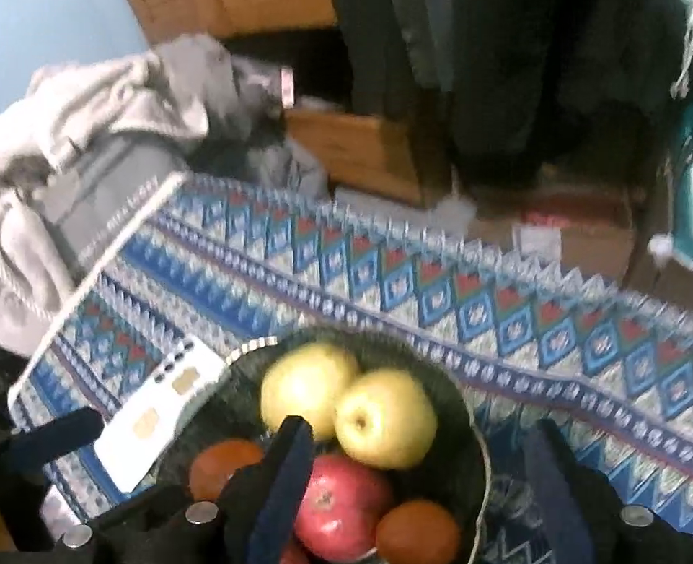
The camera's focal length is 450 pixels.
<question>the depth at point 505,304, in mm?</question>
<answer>335 millimeters.</answer>
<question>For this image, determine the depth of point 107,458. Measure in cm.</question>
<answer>35.9 centimeters.</answer>
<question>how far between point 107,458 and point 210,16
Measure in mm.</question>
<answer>853 millimeters.</answer>
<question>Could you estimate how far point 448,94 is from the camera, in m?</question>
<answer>0.538 meters.</answer>
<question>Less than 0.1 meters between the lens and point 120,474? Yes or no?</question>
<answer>No.</answer>
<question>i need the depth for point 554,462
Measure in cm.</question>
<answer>8.7 centimeters.</answer>
